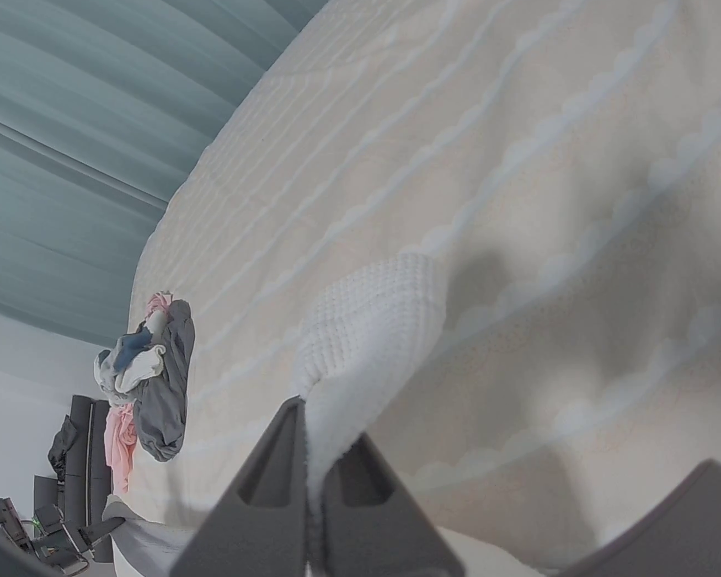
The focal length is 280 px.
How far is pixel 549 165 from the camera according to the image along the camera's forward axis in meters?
0.16

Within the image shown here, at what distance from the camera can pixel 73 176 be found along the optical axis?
2.778ft

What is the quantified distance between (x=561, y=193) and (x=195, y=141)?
1.38 metres

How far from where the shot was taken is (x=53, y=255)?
106.4 cm

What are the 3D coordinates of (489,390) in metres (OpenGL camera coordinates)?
(0.078, -0.061, -0.164)

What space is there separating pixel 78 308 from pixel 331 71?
2230 mm

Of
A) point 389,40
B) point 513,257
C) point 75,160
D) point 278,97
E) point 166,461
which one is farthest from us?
point 75,160

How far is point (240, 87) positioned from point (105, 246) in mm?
1187

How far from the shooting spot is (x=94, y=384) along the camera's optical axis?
161.3 centimetres

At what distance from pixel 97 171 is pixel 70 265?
28.15 inches

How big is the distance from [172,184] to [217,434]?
1.30m

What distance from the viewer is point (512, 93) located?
0.607 feet

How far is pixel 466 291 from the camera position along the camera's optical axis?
190 mm

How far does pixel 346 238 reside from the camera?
0.926 ft

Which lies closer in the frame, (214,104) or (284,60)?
(284,60)

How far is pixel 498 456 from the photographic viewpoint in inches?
5.86

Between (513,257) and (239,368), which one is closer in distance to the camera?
(513,257)

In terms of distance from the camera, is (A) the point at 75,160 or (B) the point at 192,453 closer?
(B) the point at 192,453

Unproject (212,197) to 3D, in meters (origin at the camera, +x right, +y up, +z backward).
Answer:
(-0.379, 0.229, -0.640)

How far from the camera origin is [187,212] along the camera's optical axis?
30.71 inches

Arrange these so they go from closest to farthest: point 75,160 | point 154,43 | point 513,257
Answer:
point 513,257 → point 154,43 → point 75,160

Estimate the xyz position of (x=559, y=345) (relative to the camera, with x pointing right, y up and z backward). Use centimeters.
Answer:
(11.1, -3.4, -14.6)

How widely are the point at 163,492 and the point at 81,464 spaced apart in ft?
6.22
